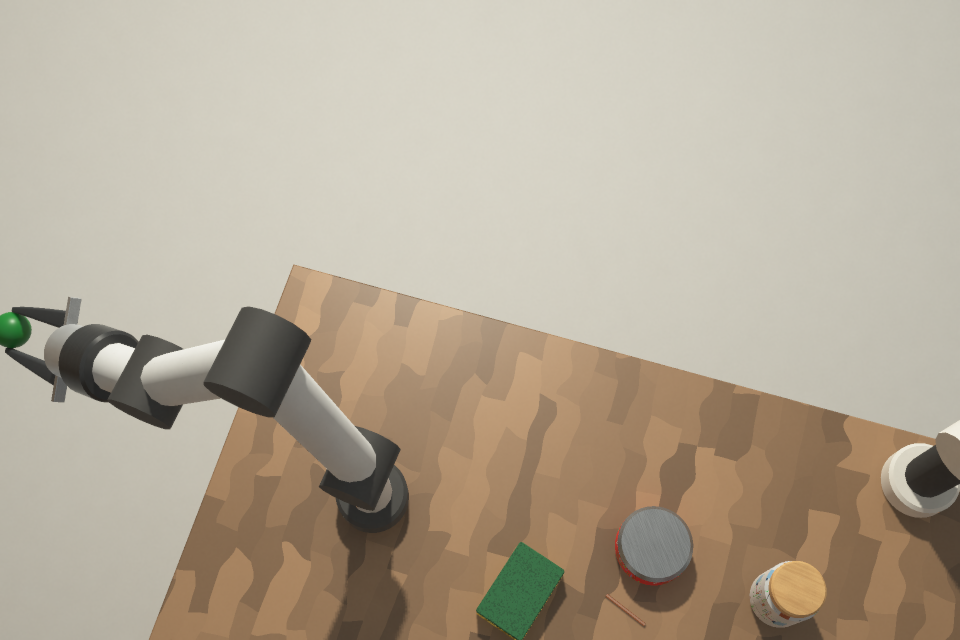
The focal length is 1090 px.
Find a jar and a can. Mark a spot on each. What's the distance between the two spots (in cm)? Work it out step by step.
Jar: at (788, 594), depth ~ 114.1 cm
Can: at (653, 545), depth ~ 122.1 cm
Difference across the image ~ 13.3 cm
Depth difference = 122.1 - 114.1 = 8.0 cm
Distance = sqrt(difference across the image**2 + depth difference**2) = sqrt(13.3**2 + 8.0**2) = 15.5 cm
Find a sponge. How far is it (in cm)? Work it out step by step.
Location: (520, 592)
Edges: (497, 627), (543, 556)
Size in the image = sqrt((543 - 497)**2 + (627 - 556)**2) = 85 px
Actual size ~ 9.3 cm
Depth = focal length * actual size / size in the image = 1090 * 9.3 / 85 = 119.3 cm
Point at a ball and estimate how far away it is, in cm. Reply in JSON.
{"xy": [14, 330], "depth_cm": 117.5}
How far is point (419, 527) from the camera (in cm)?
126.4
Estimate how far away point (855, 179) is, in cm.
237.5
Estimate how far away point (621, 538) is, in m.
1.224
